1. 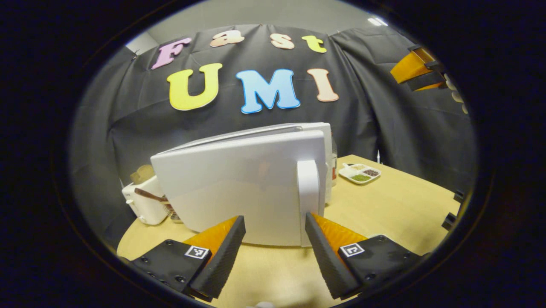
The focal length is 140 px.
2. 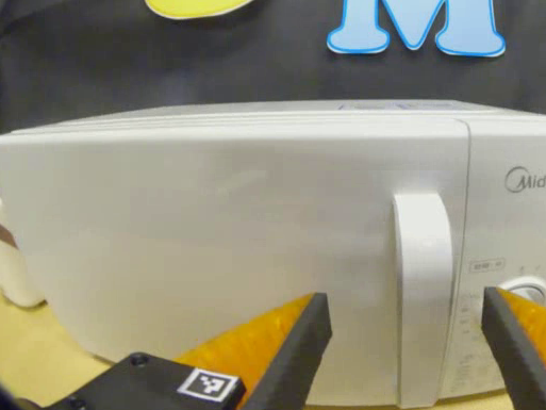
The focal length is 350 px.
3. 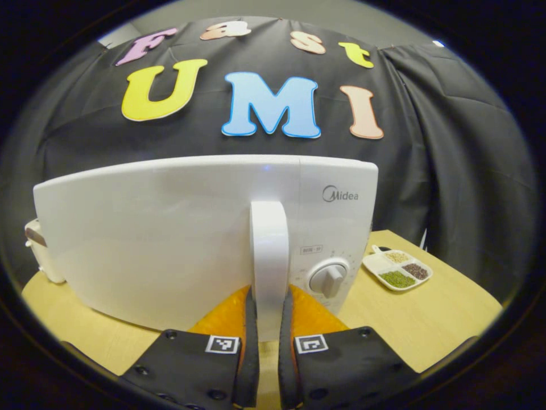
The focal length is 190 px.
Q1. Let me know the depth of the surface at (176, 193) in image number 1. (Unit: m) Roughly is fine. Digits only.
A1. 0.21

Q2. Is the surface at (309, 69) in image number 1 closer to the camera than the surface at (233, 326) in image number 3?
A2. no

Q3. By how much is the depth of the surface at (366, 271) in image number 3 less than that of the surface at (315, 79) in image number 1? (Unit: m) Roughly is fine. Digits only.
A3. 0.40

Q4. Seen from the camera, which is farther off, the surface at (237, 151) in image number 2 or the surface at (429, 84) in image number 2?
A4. surface at (429, 84) in image number 2

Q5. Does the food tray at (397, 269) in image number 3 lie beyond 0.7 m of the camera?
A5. no

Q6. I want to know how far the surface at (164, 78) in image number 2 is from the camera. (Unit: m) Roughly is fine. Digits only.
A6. 0.58

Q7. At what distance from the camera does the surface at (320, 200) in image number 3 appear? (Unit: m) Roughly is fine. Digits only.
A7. 0.13

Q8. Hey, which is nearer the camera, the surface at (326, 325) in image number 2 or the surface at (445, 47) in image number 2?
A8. surface at (326, 325) in image number 2

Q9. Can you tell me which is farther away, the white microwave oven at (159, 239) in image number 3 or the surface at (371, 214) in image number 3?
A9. surface at (371, 214) in image number 3

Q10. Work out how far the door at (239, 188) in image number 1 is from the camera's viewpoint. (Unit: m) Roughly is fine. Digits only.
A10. 0.18

